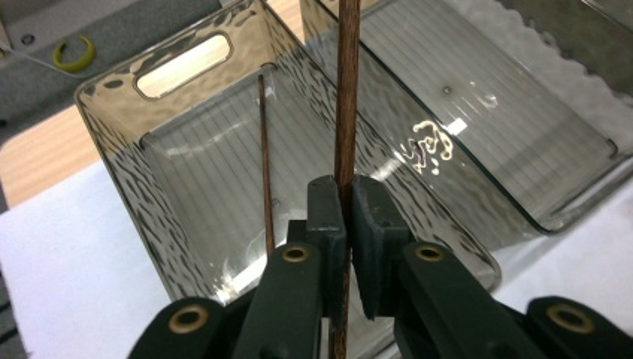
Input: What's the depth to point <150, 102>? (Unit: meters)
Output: 0.28
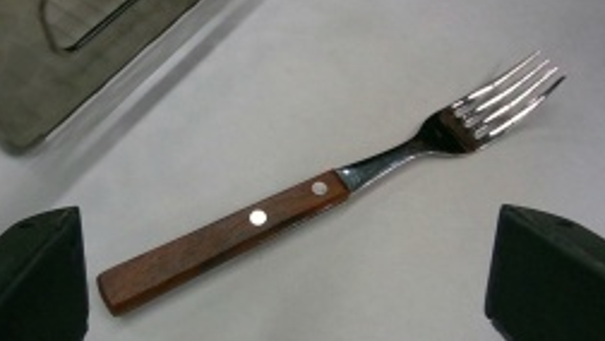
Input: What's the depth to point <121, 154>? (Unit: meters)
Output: 0.21
